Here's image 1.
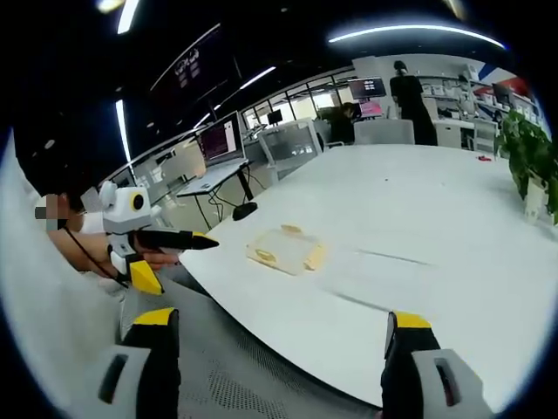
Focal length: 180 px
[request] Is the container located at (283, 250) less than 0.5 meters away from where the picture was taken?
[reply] yep
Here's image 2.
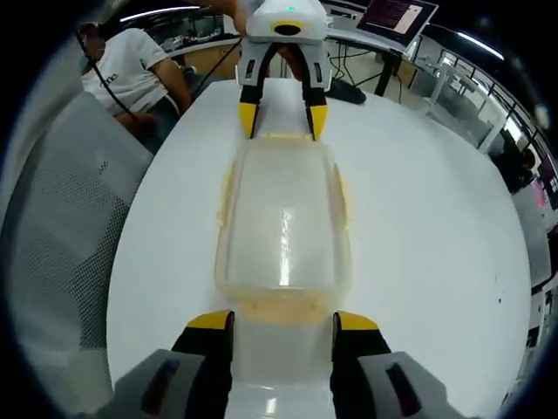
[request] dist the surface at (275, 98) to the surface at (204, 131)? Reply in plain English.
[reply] 0.15 meters
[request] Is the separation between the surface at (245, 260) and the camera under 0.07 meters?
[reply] nope
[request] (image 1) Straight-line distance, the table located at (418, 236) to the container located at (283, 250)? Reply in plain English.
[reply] Straight line: 0.30 meters.
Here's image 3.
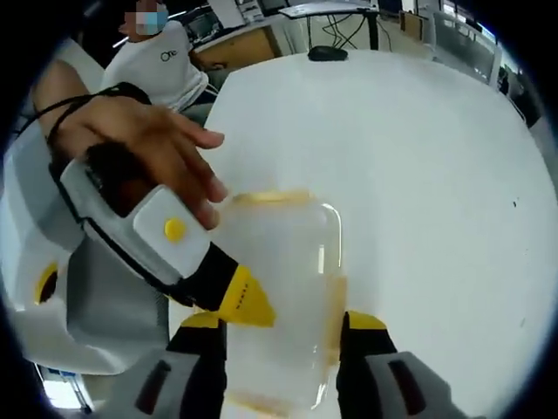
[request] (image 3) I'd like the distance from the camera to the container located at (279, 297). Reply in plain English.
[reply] Approximately 0.19 meters.
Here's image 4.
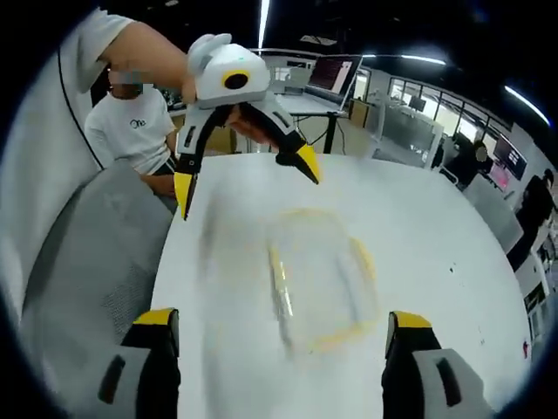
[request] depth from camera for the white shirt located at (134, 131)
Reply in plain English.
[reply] The white shirt located at (134, 131) sits about 0.51 meters away.
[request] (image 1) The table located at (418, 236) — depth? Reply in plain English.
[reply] The depth is 0.30 meters.
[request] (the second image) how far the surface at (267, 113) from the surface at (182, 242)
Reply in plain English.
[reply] My estimate is 0.22 meters.
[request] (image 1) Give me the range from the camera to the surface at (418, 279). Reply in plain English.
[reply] 0.23 meters from the camera.
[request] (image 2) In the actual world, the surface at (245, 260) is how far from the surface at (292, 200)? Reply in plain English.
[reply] roughly 0.07 meters
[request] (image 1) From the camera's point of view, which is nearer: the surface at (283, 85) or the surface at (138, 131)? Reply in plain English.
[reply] The surface at (138, 131) sits closer.
